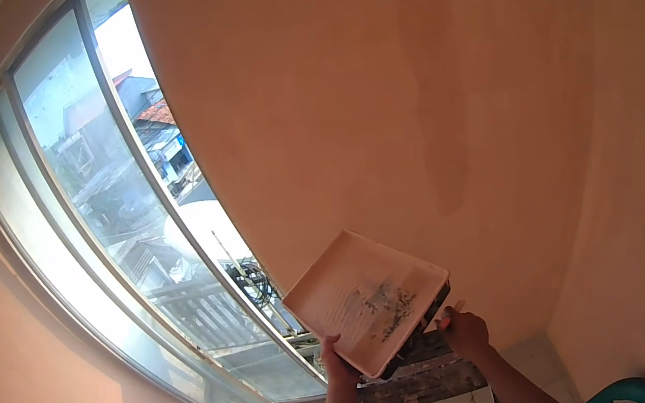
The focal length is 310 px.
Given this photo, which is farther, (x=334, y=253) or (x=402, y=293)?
(x=334, y=253)

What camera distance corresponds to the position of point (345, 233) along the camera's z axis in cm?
85.6

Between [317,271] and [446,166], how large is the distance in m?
0.497

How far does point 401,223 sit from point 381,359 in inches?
21.02

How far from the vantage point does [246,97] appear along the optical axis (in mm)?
743

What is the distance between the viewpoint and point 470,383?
0.524 meters

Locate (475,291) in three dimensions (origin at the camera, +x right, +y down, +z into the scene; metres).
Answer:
(0.729, 0.449, 1.345)

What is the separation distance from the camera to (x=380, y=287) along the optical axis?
0.723 meters

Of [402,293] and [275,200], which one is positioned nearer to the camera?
[402,293]

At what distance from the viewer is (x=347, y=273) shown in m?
0.783

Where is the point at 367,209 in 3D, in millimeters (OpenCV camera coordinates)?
(144, 26, 1000)

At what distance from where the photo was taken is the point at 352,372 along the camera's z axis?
59.0cm

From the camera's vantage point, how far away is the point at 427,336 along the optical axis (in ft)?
2.067

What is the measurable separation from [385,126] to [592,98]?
0.745 metres

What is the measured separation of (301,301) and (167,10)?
826 mm

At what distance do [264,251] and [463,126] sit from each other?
76.3 cm

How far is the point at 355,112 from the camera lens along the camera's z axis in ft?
2.630

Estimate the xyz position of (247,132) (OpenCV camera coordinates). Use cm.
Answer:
(-20.2, -18.0, 80.4)

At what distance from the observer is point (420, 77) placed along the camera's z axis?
0.754m

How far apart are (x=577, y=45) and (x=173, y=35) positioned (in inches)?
46.19
